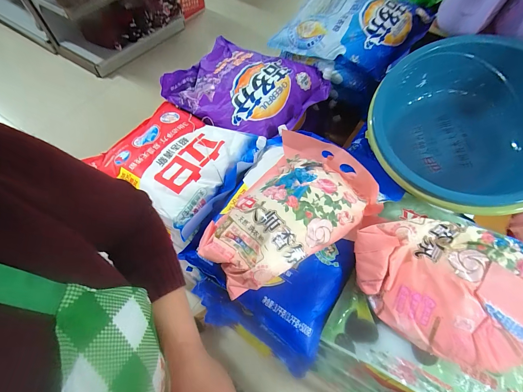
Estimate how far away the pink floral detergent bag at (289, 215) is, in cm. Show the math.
Endpoints: (226, 290), (371, 174)
Actual size ≈ 37.1 cm
Size in pixels = √((371 − 226)² + (290 − 174)²) = 186 px
Focal length ≈ 260 px
Depth = focal length × actual size ÷ size in pixels = 260 × 37.1 ÷ 186 = 51.9 cm
